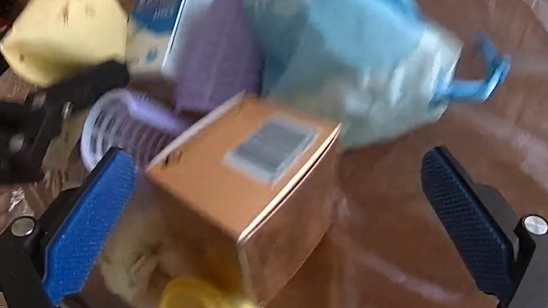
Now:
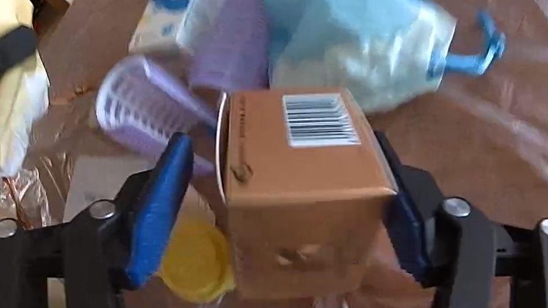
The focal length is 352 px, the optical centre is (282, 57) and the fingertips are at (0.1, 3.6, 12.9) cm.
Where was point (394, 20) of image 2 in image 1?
[393, 50]
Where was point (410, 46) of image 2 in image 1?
[411, 79]
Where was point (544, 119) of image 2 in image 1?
[547, 133]
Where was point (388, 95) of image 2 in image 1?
[389, 127]
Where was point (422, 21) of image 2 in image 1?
[423, 50]
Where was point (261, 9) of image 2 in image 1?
[251, 32]
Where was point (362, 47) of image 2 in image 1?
[361, 80]
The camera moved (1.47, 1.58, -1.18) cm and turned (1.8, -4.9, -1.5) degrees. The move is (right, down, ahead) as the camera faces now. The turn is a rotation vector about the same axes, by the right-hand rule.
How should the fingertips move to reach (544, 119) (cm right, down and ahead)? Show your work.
Same point in image 1: (547, 133)
Lens distortion: too large to triangulate
Depth by eye ~ 13.5 cm
Right of the camera ~ 12.9 cm
Down from the camera ~ 3.0 cm
From the fingertips = (right, down, depth) - fingertips = (12.9, 3.0, 13.5) - (0.1, 3.6, 12.9) = (12.8, -0.6, 0.6) cm
Would the fingertips close on that exact spot? no
